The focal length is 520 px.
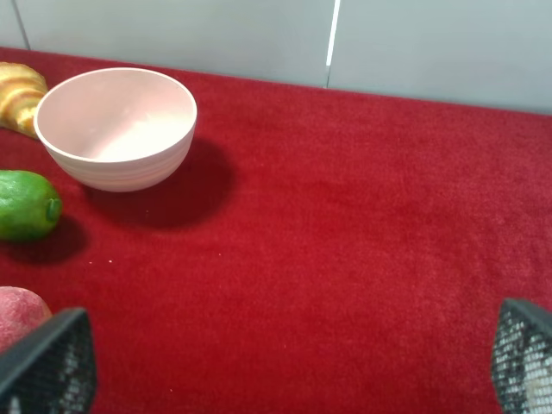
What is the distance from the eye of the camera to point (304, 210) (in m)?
0.519

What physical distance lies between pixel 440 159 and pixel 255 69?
272 millimetres

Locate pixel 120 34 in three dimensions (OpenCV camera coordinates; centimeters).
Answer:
(-20.3, -22.4, 68.6)

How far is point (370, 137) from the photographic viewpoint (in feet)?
1.983

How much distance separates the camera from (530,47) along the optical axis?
636 mm

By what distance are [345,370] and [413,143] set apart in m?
0.297

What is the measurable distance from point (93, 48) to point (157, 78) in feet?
0.730

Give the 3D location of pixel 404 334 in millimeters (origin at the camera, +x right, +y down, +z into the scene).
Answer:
(104, 103, 432)

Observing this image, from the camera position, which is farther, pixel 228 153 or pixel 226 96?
pixel 226 96

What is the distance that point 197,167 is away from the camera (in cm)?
55.2

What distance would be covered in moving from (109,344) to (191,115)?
8.81 inches

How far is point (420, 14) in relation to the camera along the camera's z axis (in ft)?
2.039

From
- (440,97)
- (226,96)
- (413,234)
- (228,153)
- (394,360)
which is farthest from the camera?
(440,97)

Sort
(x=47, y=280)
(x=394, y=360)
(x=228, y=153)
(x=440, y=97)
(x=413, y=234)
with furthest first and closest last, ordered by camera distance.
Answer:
(x=440, y=97) → (x=228, y=153) → (x=413, y=234) → (x=47, y=280) → (x=394, y=360)

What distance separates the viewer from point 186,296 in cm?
44.3

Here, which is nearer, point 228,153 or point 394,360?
point 394,360

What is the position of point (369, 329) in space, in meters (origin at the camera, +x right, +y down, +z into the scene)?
(0.075, 0.100, 0.433)

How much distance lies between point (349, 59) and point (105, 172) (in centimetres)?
35.8

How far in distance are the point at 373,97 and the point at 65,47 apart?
16.23 inches

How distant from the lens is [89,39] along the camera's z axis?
2.279ft

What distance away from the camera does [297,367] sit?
0.405 metres

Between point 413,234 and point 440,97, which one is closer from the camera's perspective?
point 413,234

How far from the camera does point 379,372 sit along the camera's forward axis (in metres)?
0.408
